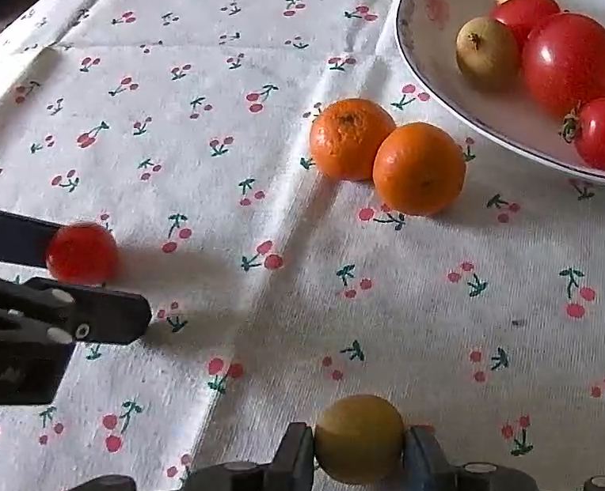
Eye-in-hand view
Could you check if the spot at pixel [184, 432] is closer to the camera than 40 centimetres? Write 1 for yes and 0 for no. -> 1
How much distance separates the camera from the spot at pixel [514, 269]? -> About 18.9 centimetres
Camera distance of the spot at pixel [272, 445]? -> About 17.2 centimetres
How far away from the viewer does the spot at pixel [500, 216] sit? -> About 20.3 centimetres
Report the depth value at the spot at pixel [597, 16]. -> About 24.8 centimetres
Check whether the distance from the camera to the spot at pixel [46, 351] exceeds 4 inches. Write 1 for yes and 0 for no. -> 1
